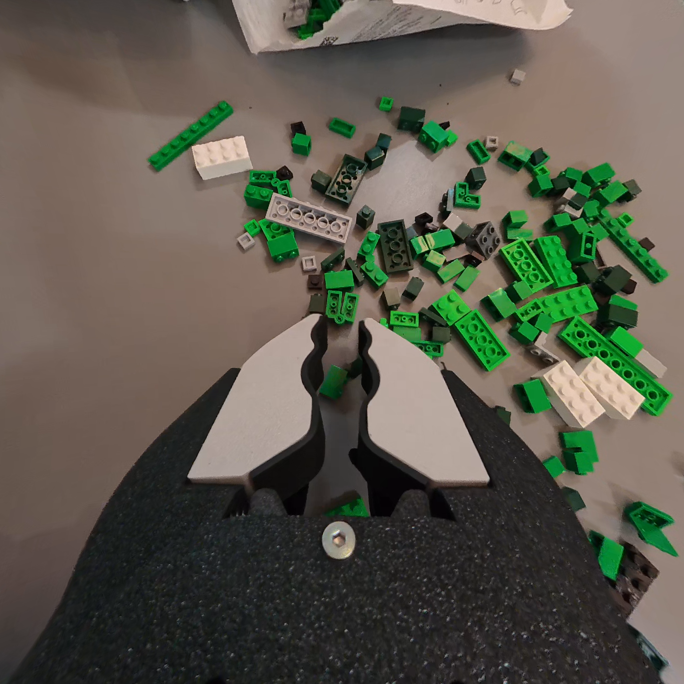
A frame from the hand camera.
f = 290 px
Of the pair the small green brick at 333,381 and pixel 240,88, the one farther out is pixel 240,88.
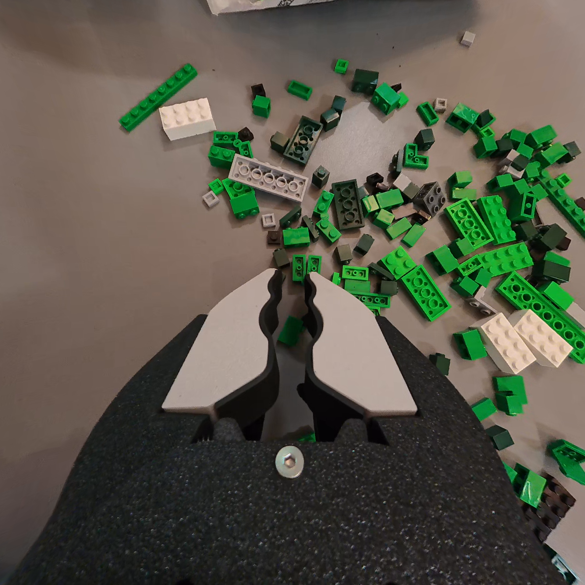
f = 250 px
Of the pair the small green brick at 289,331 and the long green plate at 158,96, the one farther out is the long green plate.
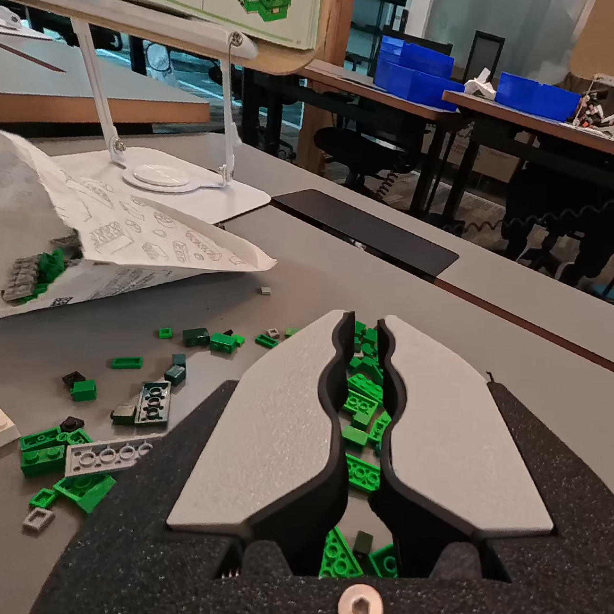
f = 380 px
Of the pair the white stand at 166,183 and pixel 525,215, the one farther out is pixel 525,215.
